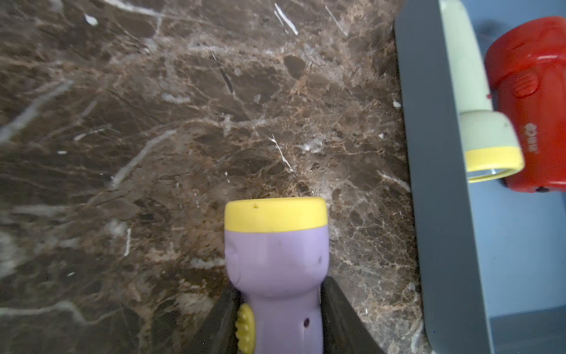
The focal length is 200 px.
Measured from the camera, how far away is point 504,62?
15.9cm

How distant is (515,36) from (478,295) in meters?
0.190

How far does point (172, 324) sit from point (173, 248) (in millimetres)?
34

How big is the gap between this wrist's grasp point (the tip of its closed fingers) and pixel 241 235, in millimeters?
43

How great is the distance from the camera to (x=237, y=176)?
0.388ft

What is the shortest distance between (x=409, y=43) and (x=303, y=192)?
0.133 meters

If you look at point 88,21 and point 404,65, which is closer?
point 88,21

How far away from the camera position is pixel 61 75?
0.345 feet

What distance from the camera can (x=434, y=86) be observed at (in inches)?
4.88

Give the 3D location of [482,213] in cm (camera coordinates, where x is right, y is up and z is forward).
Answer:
(15.8, -2.7, 15.5)

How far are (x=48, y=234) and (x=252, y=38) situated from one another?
0.496ft

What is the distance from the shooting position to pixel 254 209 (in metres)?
0.069

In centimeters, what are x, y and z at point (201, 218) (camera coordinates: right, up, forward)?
(-4.4, -2.1, 11.0)

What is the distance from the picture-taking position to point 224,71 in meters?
0.127

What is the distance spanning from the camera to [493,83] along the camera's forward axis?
16.9 centimetres

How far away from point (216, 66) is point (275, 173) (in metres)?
0.074

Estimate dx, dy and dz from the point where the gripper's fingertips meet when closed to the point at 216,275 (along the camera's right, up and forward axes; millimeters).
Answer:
(-35, 0, 12)

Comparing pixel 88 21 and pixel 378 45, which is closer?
pixel 88 21

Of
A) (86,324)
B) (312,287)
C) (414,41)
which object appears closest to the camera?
(312,287)

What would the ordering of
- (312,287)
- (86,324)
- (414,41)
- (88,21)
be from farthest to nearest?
1. (414,41)
2. (88,21)
3. (86,324)
4. (312,287)

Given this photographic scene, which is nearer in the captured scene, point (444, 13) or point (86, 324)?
point (86, 324)

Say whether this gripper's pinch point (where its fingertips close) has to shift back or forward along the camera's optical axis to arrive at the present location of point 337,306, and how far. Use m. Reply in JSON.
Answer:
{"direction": "back", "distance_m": 0.022}

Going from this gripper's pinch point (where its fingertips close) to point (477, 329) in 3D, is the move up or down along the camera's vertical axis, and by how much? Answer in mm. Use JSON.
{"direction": "down", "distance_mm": 18}

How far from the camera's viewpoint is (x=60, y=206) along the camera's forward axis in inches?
3.78

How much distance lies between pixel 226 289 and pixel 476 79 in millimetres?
183

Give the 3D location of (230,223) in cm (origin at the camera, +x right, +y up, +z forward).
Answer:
(-1.8, -1.6, 7.3)

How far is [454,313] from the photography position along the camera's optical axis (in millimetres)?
107
